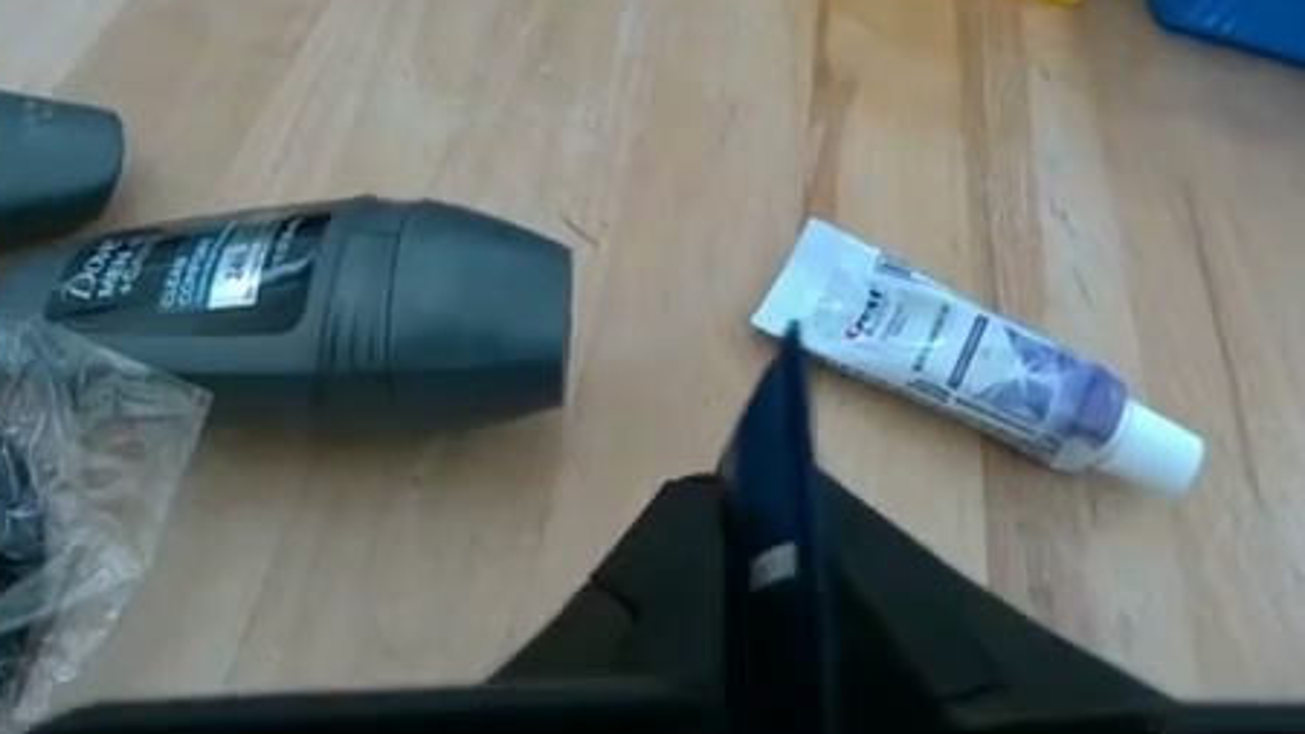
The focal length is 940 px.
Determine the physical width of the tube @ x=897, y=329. 25 mm
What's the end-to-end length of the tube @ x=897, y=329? 100 mm
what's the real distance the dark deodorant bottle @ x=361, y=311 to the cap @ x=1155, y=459 167 mm
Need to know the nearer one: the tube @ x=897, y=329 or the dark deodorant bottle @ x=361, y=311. The dark deodorant bottle
